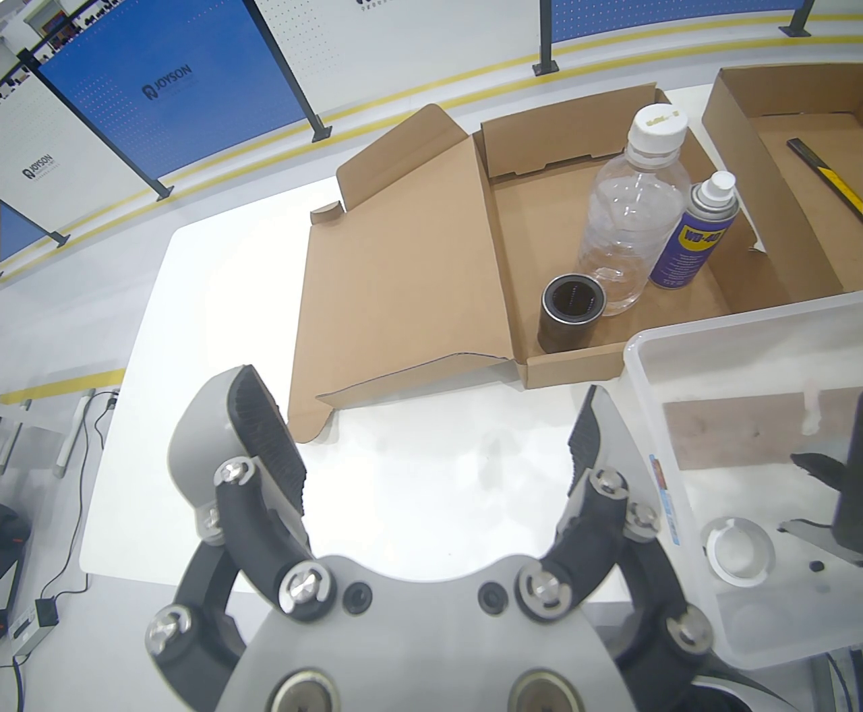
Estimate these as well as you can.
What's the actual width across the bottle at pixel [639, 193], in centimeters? about 6.2 cm
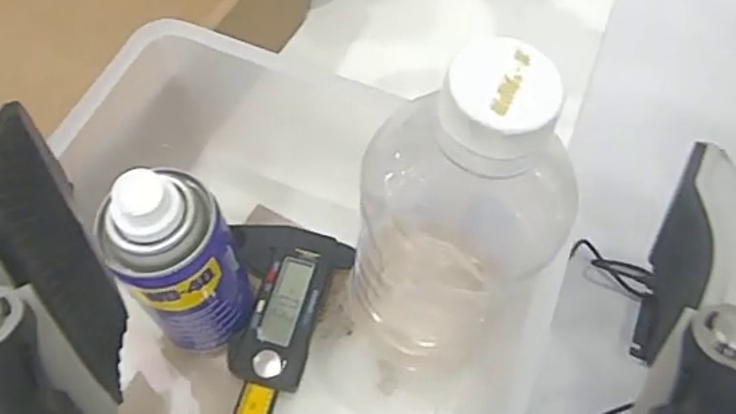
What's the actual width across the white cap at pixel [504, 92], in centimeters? about 2.8 cm
